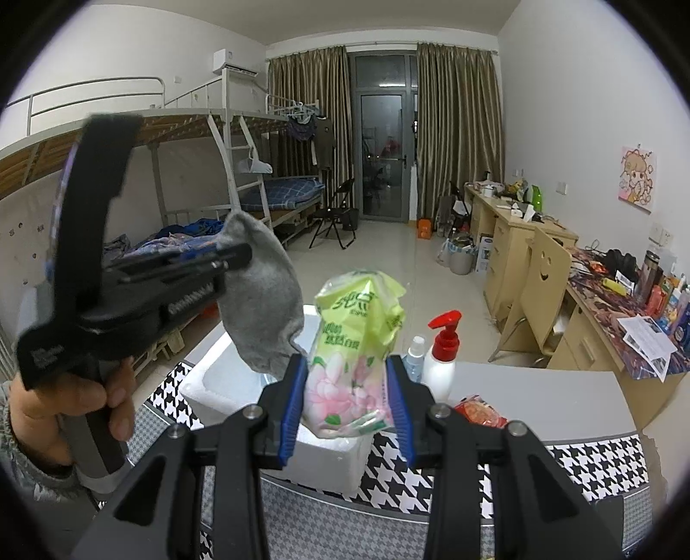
distance from camera to the surface at (x=416, y=79)	2.57 m
distance from camera to the surface at (x=330, y=238)	3.17 m
the surface at (x=335, y=197) depth	2.85 m
the surface at (x=326, y=333) distance from viewpoint	0.11 m
depth reading for the surface at (x=325, y=323)	0.11 m
